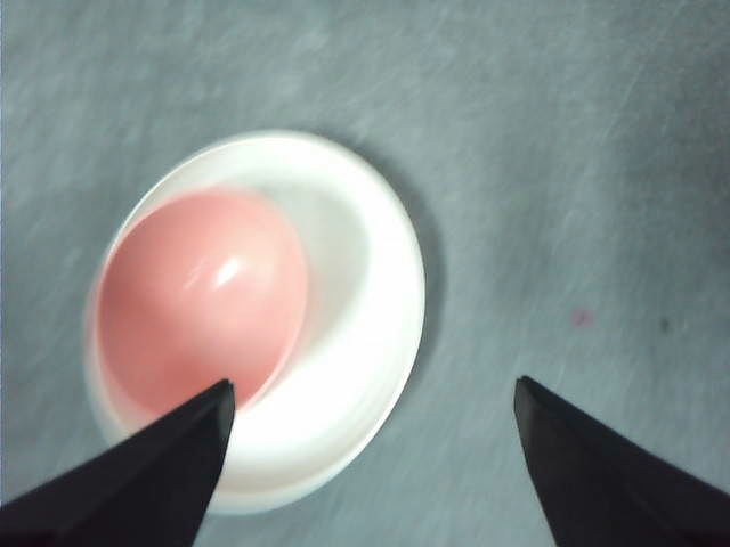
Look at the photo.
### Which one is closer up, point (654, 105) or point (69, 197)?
Between point (69, 197) and point (654, 105), the nearer to the camera turns out to be point (654, 105).

